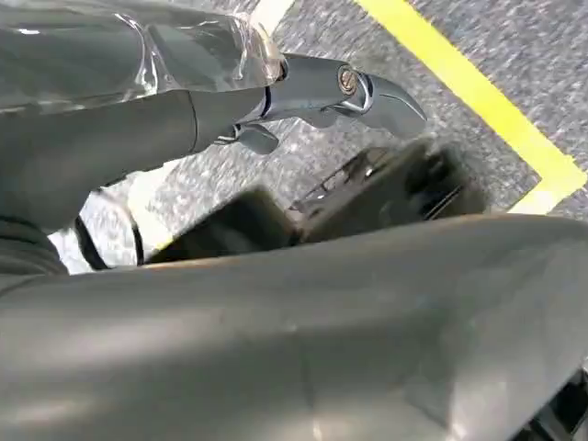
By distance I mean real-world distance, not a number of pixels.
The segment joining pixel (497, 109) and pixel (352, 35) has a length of 95 mm.
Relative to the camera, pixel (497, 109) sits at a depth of 217 mm.
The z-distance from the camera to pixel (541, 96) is 208 mm.
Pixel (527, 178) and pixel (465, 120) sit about 51 mm from each other.
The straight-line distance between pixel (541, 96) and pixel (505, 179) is 49 mm.
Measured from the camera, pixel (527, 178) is 223 mm away.
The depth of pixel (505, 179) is 227 mm.
